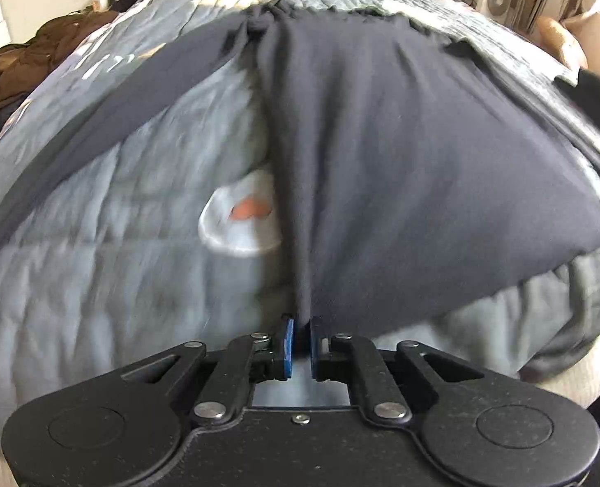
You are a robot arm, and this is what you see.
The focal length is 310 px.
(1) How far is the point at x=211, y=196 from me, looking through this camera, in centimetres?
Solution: 20.5 cm
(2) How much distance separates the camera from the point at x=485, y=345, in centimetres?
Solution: 15.6 cm
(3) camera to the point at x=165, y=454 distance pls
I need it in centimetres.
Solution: 4.3 cm
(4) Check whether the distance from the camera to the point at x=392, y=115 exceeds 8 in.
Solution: Yes
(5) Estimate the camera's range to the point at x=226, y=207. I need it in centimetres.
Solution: 19.9 cm
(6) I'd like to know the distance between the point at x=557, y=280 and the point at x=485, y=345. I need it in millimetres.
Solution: 104 mm
